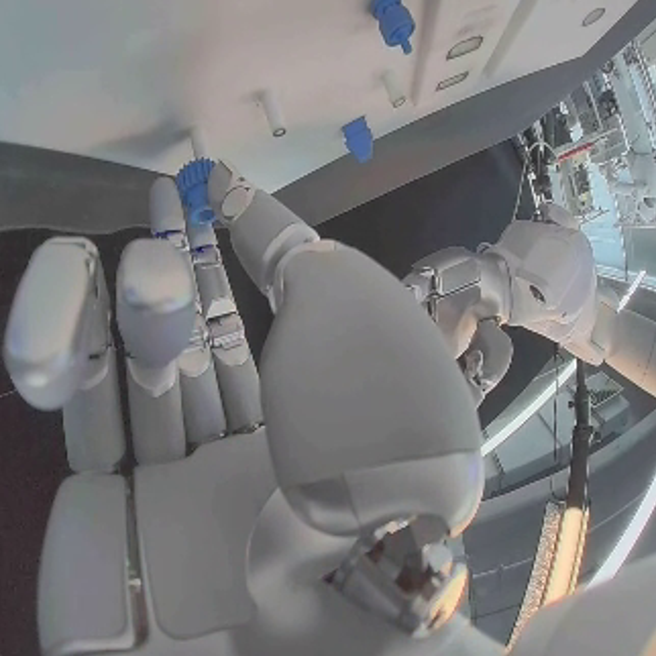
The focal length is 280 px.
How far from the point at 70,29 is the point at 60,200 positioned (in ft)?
0.399

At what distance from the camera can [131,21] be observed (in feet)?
0.144

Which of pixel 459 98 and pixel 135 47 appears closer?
pixel 135 47

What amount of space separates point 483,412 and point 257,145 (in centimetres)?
156.1

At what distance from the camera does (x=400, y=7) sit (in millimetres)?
77

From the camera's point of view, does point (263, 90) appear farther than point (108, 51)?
Yes

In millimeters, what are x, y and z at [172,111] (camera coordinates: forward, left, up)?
(92, 68, 76)

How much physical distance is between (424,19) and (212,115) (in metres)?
0.113

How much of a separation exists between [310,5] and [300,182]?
21.9 cm

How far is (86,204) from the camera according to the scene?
0.130 metres

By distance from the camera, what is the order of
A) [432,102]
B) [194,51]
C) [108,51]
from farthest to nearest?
1. [432,102]
2. [194,51]
3. [108,51]

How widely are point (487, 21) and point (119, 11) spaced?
168mm

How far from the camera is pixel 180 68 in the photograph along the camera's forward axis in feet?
0.237

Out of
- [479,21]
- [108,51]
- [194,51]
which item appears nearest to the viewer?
[108,51]

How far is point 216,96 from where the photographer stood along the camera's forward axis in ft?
0.324

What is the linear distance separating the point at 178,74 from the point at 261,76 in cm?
4.0

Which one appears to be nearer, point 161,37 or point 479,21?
point 161,37

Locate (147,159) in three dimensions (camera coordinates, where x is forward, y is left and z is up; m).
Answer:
(0.117, 0.098, 0.072)

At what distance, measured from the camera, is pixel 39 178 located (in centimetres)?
8.1

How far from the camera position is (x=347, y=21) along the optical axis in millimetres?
85

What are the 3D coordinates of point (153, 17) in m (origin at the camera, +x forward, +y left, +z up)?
(0.047, 0.049, 0.073)

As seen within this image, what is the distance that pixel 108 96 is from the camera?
6.4 cm

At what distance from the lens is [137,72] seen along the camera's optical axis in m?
0.063
